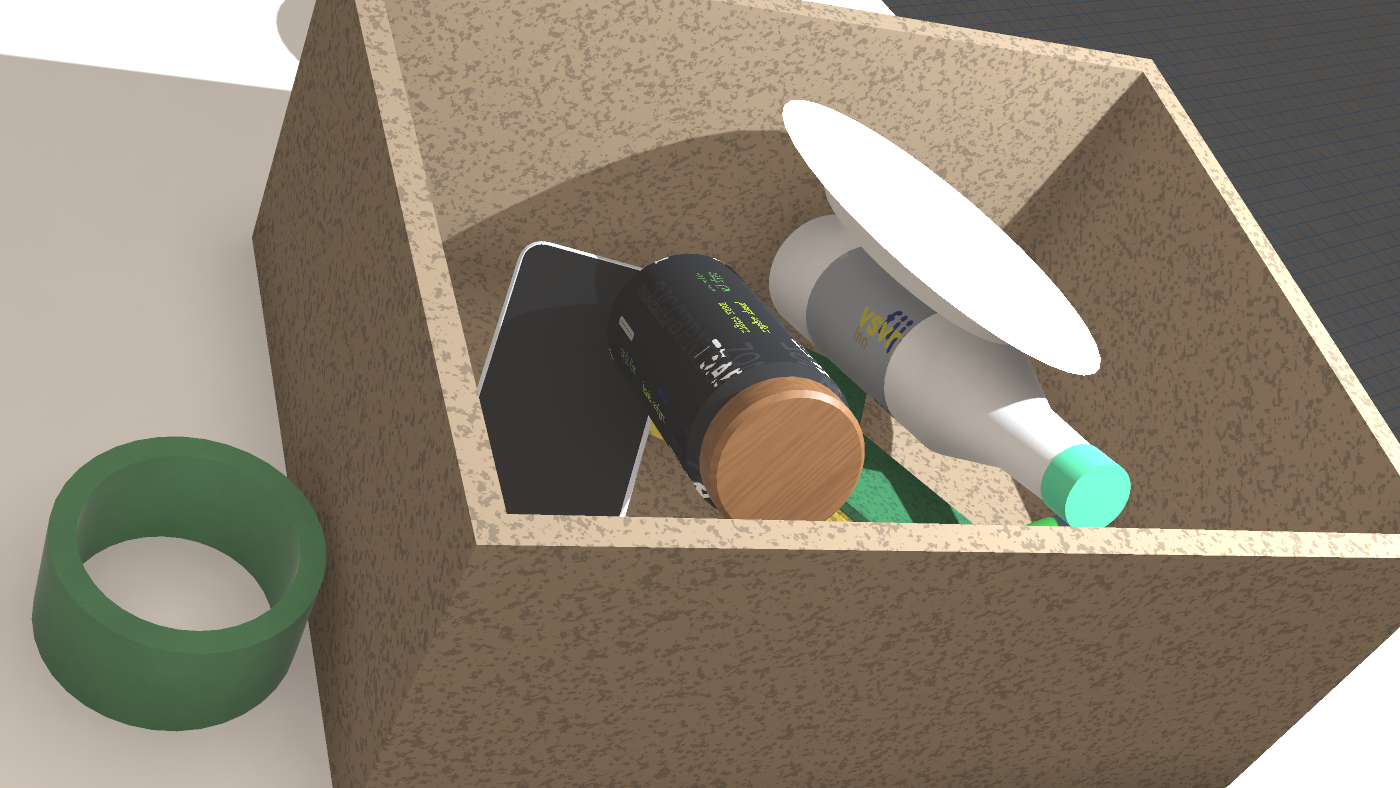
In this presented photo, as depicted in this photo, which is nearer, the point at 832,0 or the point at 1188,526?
the point at 1188,526

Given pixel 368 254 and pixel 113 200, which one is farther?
pixel 113 200

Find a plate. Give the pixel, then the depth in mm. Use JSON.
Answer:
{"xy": [938, 241], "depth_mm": 786}

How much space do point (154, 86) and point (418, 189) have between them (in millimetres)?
304

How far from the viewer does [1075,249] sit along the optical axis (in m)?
0.89

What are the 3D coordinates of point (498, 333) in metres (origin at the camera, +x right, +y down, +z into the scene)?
(-0.082, -0.025, 0.728)

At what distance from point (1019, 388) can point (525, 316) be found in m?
0.20

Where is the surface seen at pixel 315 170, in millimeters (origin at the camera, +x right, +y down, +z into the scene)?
(-151, -88, 700)

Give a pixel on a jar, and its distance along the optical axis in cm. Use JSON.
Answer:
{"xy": [734, 393], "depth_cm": 60.6}

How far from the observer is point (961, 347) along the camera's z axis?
0.74 m

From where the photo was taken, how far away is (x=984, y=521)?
33.42 inches

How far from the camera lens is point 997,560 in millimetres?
588

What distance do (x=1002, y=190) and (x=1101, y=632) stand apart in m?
0.31

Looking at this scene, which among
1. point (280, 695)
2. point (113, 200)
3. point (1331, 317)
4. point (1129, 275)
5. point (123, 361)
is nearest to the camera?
point (280, 695)

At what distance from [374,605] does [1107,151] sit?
456mm

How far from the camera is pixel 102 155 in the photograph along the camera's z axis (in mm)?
801

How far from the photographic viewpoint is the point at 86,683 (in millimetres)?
609

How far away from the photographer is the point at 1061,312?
0.79 m

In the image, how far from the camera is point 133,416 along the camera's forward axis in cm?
70.8
